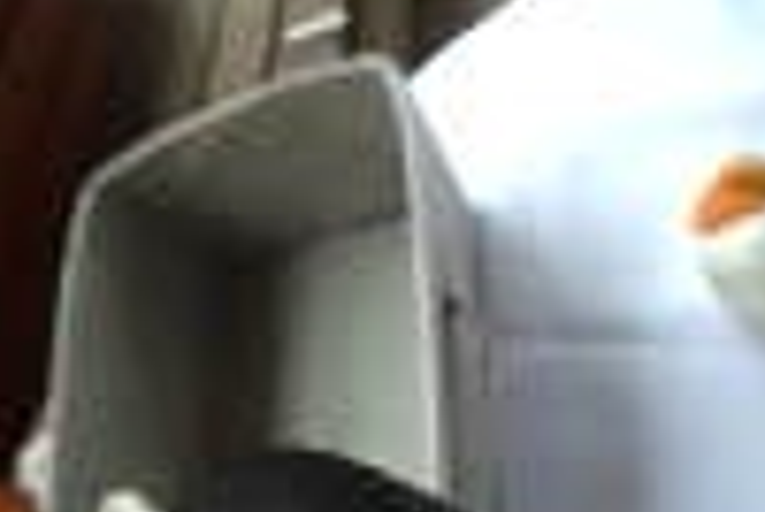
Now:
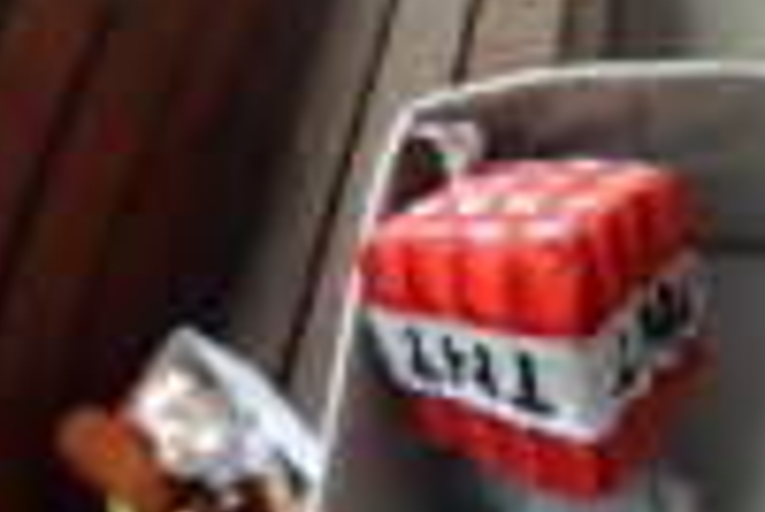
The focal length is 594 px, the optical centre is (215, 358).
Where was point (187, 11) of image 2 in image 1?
[27, 125]
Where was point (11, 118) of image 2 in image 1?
out of view
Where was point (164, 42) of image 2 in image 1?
[10, 155]
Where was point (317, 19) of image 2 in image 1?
[142, 111]
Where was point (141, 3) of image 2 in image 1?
out of view
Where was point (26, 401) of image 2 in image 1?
out of view
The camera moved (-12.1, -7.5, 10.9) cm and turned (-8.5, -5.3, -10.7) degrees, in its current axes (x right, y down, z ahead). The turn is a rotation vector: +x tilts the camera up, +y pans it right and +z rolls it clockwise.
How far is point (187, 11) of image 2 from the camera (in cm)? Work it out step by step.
In image 1: (27, 125)
Lens distortion: too large to triangulate
Depth by eye ≈ 95.9 cm
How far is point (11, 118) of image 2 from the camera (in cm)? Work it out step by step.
In image 1: out of view, so can't triangulate
Depth by eye ≈ 79.7 cm
